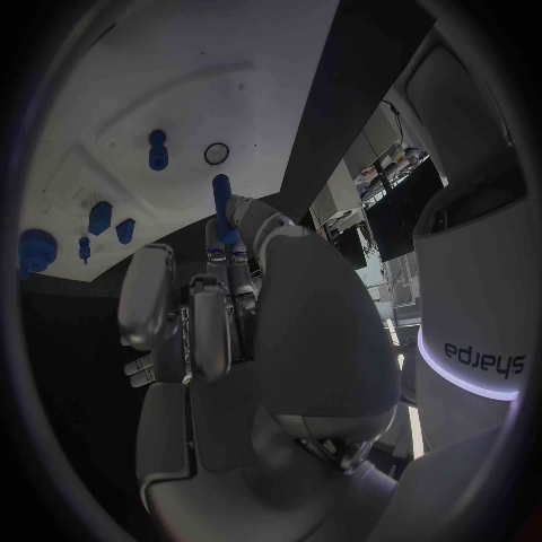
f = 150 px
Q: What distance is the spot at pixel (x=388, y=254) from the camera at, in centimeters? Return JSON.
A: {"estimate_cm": 88.1}
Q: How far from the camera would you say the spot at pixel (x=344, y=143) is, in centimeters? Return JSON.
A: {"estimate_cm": 17.1}
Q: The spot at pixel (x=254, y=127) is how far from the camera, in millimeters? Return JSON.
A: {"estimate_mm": 108}
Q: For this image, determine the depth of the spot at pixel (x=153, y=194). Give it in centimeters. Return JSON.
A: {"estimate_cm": 11.8}
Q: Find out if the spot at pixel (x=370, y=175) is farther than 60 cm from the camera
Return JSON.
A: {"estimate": true}
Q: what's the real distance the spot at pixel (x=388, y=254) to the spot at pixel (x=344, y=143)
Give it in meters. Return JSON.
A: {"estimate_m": 1.045}
